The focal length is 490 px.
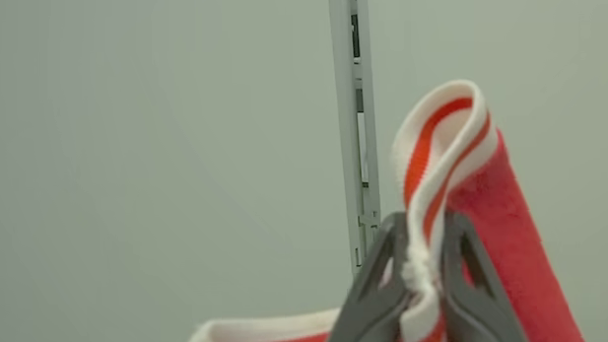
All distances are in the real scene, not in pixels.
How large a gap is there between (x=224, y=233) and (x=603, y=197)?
1.594 feet

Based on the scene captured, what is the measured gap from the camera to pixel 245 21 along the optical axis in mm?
682

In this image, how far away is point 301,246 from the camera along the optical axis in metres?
0.711

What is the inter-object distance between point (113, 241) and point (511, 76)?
1.766 ft

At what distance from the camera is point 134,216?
2.171ft

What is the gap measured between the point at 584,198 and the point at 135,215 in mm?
563

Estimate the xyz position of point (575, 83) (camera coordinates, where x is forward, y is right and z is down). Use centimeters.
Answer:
(51.3, 31.2, -10.4)

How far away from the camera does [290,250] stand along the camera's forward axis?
0.706 metres

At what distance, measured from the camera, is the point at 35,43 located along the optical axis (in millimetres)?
681

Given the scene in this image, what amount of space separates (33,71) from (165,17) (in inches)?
6.84

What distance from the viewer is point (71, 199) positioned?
0.673m

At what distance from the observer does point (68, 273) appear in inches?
26.32

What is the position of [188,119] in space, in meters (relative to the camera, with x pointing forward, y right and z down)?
(0.668, -0.143, -0.065)

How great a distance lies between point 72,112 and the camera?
26.67 inches

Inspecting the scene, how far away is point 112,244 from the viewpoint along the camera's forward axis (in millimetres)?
664

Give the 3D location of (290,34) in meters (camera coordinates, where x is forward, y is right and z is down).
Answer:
(0.688, -0.015, -0.185)

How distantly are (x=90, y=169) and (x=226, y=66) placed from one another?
21.3 cm

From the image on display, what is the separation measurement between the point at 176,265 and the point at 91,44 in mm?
298
